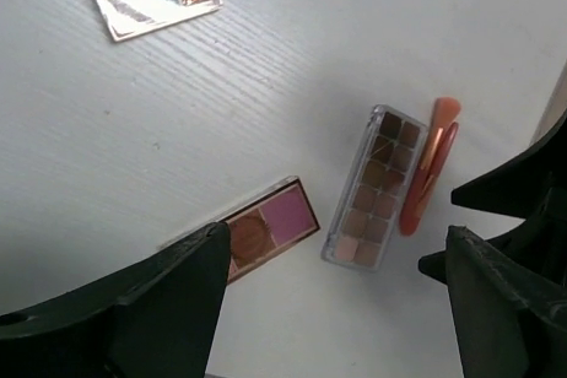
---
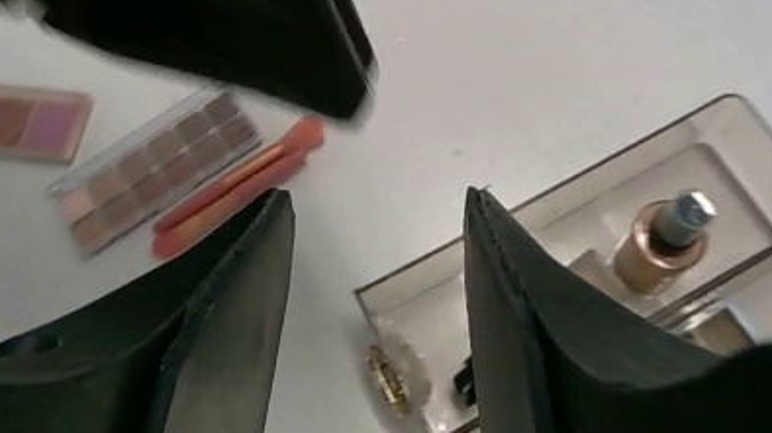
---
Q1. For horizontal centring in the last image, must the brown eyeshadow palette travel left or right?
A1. Right.

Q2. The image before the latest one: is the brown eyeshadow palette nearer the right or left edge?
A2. Right.

